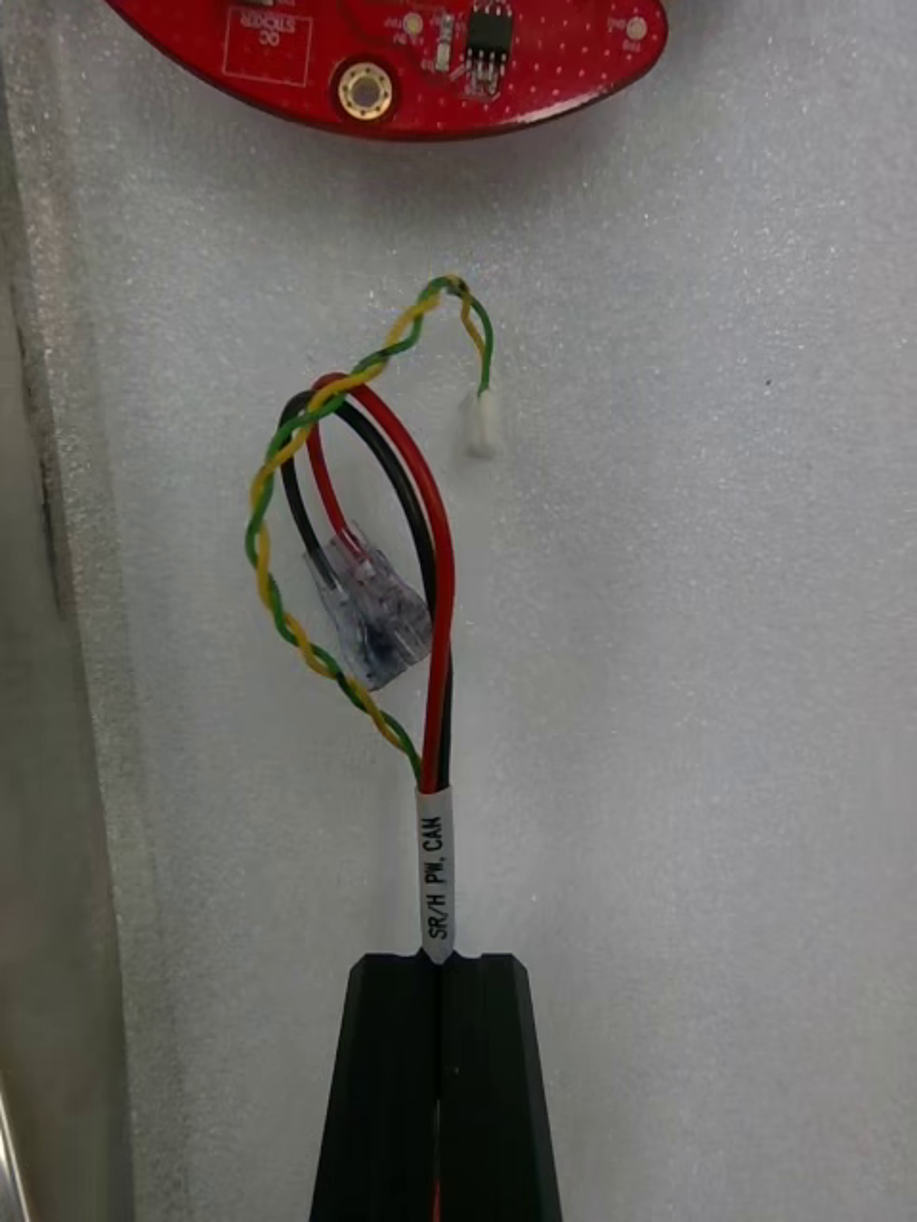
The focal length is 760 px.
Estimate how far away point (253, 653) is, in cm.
11.6
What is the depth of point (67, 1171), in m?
0.124
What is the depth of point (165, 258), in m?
0.101
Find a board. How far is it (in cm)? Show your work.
Location: (381, 58)
Edges: (188, 71), (648, 71)
Size in the image = 648 - 188 = 460 px
Real size ≈ 5.1 cm
Depth = focal length · real size / size in the image = 760 · 5.1 / 460 = 8.4 cm
